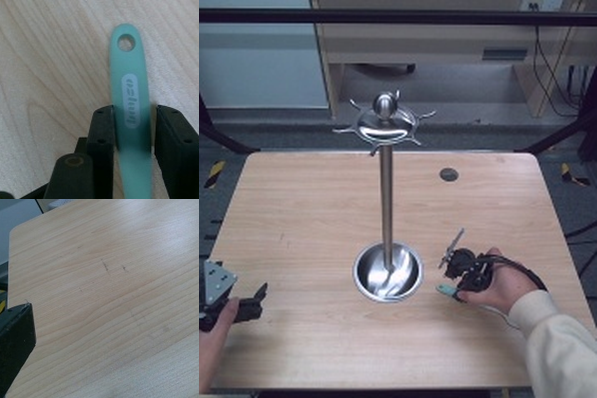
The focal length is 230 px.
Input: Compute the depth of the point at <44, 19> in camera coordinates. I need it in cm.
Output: 11.1 cm
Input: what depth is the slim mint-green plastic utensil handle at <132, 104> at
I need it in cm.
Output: 8.9 cm
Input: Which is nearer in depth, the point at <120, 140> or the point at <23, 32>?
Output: the point at <120, 140>
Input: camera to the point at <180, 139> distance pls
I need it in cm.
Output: 7.0 cm
